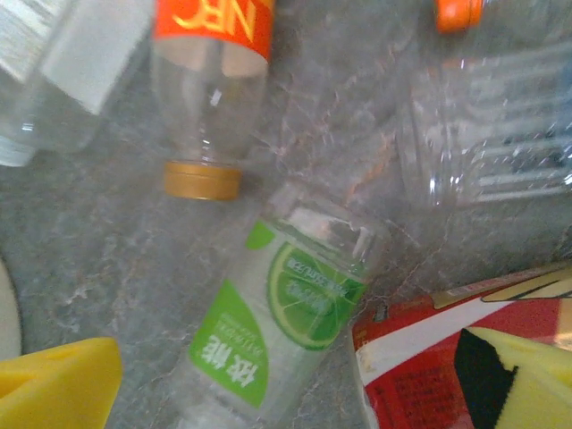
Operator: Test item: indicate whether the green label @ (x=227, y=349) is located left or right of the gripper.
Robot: Looks like left.
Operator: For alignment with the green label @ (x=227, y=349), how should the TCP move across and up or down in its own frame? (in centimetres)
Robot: You'd move 2.5 cm to the left and 4.7 cm down.
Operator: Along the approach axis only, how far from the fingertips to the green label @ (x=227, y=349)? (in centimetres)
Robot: Roughly 4.2 cm.
